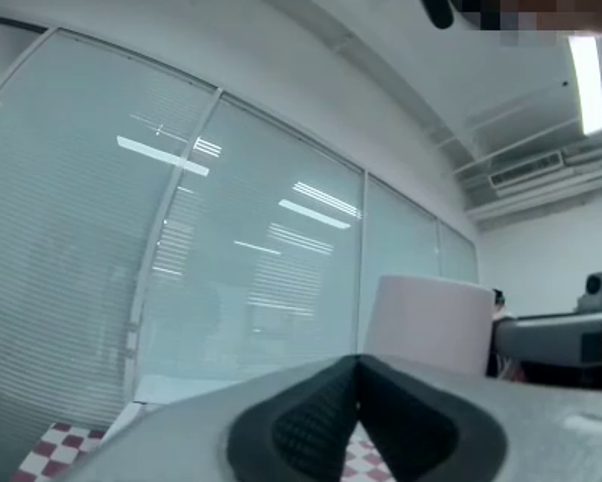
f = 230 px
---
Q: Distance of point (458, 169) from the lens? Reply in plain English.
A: 2.69m or so.
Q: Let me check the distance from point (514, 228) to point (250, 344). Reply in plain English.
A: Estimated: 3.79m.
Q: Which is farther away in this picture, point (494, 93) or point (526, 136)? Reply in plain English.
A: point (526, 136)
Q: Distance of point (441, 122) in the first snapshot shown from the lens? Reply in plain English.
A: I'd say 2.46m.
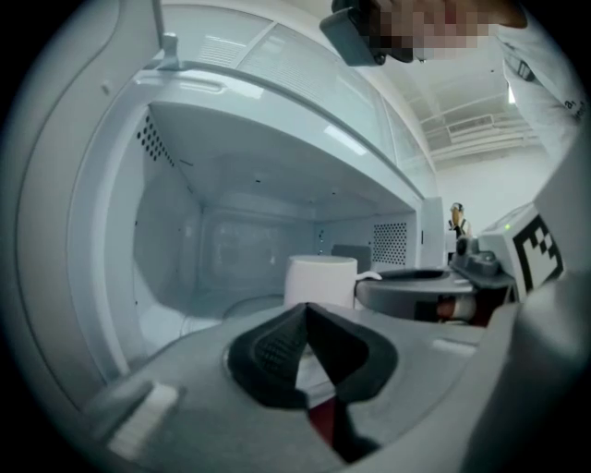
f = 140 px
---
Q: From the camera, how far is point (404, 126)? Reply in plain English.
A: Maybe 1.26m.
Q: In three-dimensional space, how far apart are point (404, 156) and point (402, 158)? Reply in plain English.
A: 0.09m
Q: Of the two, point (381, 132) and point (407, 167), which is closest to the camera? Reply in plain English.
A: Point (381, 132) is closer.
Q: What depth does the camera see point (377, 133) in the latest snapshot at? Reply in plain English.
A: 0.83m.
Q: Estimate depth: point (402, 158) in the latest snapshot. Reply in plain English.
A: It's 1.05m away.
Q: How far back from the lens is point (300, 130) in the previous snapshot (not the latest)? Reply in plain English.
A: Close to 1.52m.
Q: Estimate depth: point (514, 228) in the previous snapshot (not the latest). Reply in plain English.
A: 2.54m, roughly.
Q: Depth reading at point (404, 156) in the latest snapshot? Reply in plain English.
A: 1.09m from the camera.
